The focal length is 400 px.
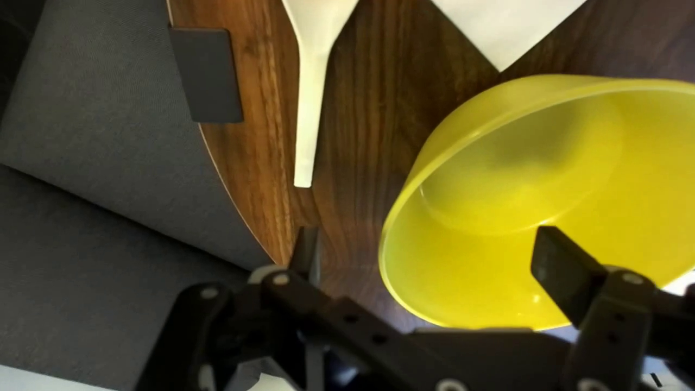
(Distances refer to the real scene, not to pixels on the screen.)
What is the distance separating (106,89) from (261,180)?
83.5cm

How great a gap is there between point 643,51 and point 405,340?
207 mm

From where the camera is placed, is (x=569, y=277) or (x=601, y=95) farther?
(x=601, y=95)

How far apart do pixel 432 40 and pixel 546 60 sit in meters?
0.061

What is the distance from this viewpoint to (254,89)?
205 millimetres

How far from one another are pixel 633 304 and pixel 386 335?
6.2cm

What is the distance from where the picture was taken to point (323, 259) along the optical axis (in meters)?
0.306

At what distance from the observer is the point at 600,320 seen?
9.0 centimetres

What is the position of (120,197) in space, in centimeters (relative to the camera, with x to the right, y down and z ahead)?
(-63.5, 0.1, 110.2)

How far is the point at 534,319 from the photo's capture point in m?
0.235

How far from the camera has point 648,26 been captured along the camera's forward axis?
0.192 meters

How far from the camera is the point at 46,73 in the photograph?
0.865 meters

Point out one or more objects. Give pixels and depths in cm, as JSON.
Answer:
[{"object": "grey chair", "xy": [97, 108], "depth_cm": 91.6}]

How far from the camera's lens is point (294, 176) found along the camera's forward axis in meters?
0.243

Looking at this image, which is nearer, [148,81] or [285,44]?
[285,44]

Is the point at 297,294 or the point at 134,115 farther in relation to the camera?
the point at 134,115

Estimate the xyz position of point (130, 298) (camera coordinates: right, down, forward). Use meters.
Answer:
(-0.609, 0.280, 1.101)

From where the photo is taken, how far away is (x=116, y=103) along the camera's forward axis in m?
0.907
